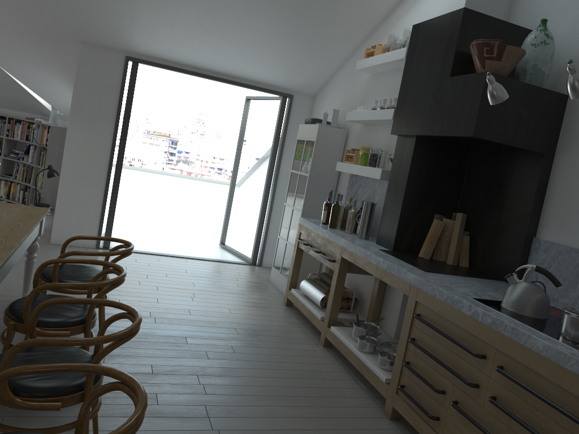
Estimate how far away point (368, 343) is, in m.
3.826
